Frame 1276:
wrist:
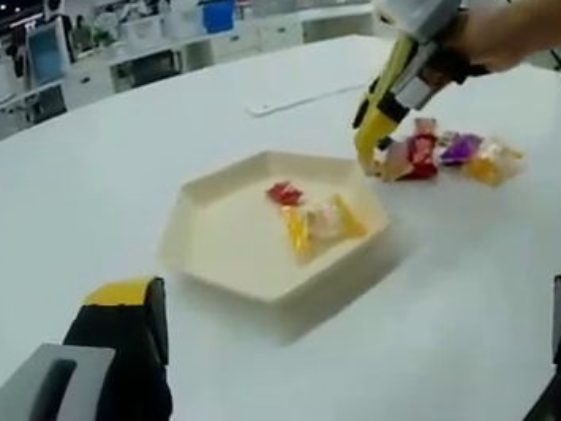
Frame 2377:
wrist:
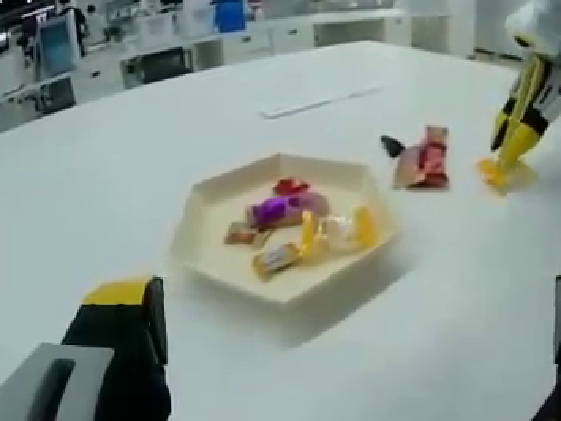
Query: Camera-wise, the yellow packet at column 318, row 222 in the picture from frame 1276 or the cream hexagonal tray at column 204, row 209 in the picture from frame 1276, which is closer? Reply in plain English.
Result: It's the yellow packet.
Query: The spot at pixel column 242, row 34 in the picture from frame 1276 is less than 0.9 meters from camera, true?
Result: Nope
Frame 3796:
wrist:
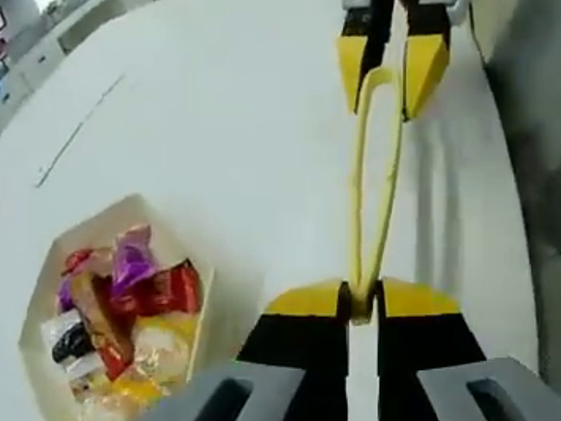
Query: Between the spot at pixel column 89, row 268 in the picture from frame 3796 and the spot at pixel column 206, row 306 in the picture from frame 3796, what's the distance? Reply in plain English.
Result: I get 0.126 meters.
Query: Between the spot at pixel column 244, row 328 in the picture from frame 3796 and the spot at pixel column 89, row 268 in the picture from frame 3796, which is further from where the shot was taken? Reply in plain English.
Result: The spot at pixel column 89, row 268 in the picture from frame 3796 sits farther back.
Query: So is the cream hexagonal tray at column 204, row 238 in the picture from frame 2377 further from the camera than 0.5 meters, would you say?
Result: Nope
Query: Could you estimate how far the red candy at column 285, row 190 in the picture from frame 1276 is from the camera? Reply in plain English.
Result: Somewhere near 0.357 meters.
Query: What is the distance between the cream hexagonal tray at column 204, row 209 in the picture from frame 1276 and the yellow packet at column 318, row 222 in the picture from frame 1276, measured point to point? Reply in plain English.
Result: Around 0.143 meters, point to point.
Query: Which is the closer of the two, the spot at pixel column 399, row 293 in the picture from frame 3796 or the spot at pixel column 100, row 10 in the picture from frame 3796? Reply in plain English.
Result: The spot at pixel column 399, row 293 in the picture from frame 3796 is closest.
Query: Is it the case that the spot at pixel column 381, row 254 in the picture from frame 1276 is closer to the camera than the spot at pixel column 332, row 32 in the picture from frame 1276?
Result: Yep
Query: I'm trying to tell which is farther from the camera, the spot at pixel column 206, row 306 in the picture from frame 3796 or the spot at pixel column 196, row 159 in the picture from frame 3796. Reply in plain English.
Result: It would be the spot at pixel column 196, row 159 in the picture from frame 3796.
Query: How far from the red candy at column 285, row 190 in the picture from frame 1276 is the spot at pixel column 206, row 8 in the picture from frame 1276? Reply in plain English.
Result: Around 2.487 meters, point to point.
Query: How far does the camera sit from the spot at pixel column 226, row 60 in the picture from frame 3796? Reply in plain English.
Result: I'd say 0.420 meters.
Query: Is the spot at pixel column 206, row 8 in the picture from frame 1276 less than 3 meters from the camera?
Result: Yep
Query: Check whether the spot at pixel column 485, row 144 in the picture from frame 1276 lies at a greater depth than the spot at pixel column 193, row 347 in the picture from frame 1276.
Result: Yep
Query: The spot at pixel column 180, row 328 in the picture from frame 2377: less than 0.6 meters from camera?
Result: Yep
